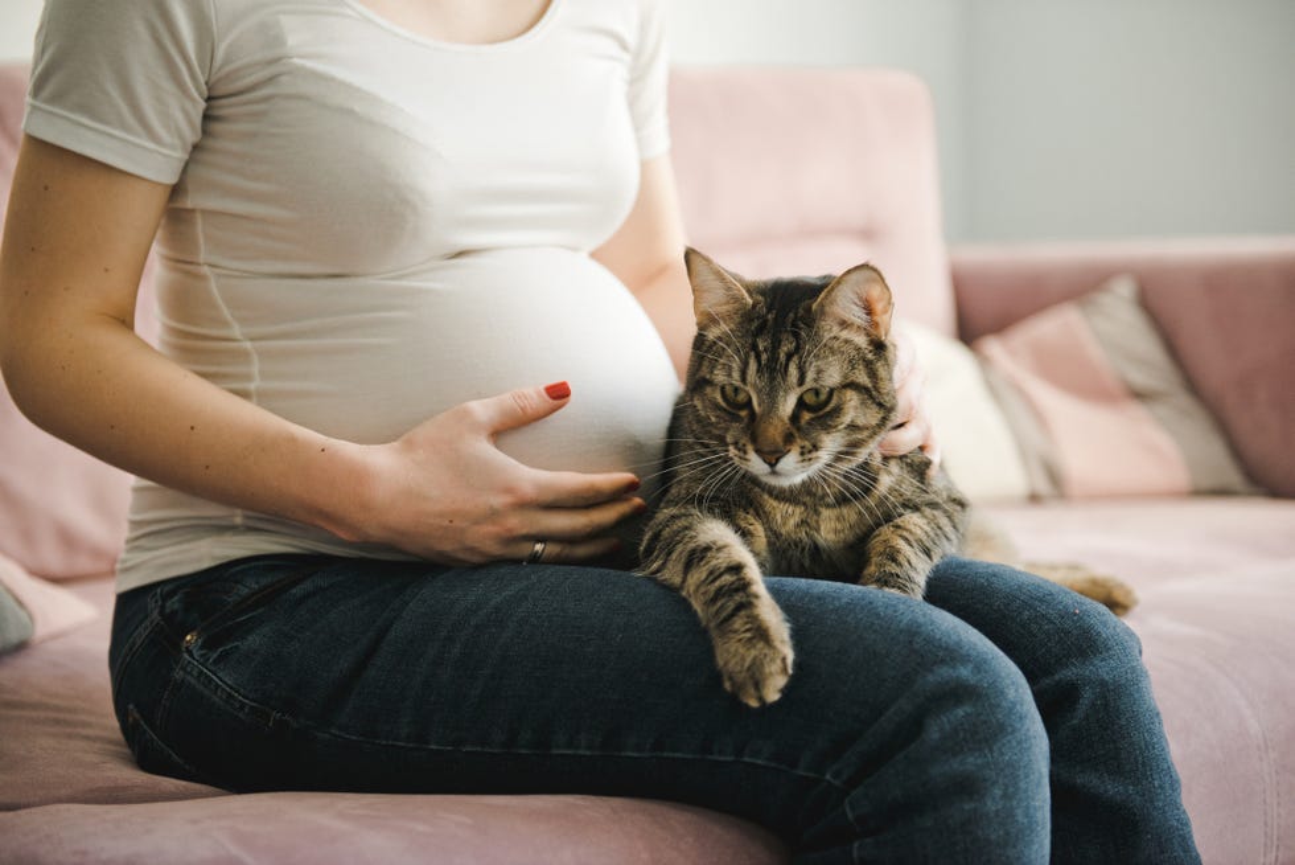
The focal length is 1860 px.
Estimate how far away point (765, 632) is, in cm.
105.3
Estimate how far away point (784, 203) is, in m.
1.946
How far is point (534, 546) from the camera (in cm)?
116.1
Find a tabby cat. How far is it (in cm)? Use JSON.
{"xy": [790, 463], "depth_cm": 122.1}
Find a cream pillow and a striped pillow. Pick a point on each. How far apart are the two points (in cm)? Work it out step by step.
Cream pillow: at (967, 419), depth ≈ 189.0 cm
Striped pillow: at (1105, 402), depth ≈ 194.3 cm
Difference across the image ≈ 15.4 cm
Depth difference = 194.3 - 189.0 = 5.3 cm
Distance = sqrt(difference across the image^2 + depth difference^2) = sqrt(15.4^2 + 5.3^2) = 16.3 cm
